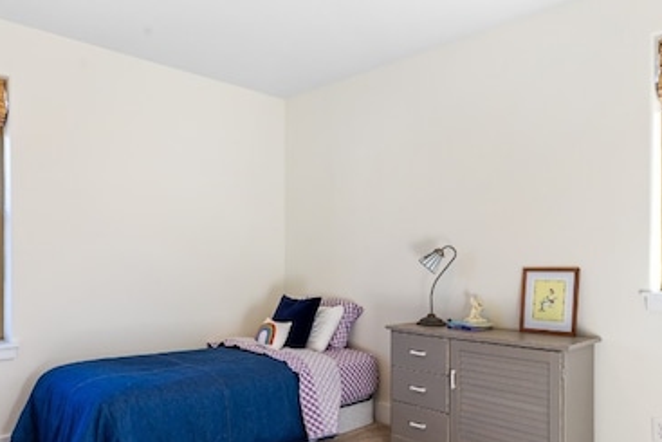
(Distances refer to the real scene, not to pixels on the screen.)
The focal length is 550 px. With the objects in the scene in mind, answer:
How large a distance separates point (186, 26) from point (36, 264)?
1714 mm

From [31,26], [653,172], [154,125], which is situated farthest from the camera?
[154,125]

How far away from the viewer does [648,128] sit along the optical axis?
278 cm

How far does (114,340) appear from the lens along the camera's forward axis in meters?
3.62

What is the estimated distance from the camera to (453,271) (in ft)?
11.6

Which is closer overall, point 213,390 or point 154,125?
point 213,390

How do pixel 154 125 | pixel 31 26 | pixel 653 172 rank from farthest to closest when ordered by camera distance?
pixel 154 125 > pixel 31 26 > pixel 653 172

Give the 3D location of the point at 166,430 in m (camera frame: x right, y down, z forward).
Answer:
(-0.82, 1.05, 2.64)

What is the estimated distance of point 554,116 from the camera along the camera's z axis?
3.12 metres

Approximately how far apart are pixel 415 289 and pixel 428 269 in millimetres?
193

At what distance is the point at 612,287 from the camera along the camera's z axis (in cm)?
284

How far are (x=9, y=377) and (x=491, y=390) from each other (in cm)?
276

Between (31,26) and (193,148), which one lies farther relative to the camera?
(193,148)

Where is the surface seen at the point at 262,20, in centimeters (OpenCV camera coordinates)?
(-41, -117, 328)

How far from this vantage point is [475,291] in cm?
340

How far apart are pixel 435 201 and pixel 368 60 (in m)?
1.12

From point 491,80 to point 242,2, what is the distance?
1.54 meters

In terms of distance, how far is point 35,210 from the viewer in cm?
330

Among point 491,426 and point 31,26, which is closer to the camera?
point 491,426

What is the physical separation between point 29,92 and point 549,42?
3.06m

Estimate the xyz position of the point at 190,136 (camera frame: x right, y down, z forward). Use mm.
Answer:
(-1071, -634, 4159)

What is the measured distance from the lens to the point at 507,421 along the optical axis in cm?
275

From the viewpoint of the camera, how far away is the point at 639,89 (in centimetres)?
282
